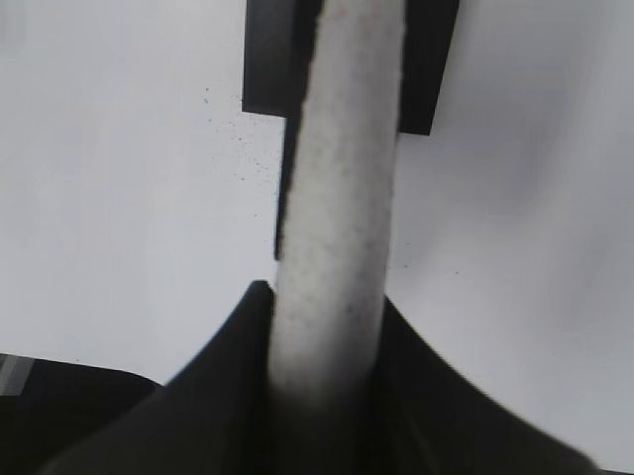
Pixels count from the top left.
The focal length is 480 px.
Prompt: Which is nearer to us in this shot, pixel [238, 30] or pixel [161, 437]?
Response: Pixel [161, 437].

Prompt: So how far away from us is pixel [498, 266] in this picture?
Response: Roughly 23.1 centimetres.

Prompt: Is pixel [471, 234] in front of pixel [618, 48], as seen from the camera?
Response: No.

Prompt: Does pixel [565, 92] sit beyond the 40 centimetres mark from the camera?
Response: No.

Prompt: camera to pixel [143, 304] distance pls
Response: Roughly 25.4 centimetres.

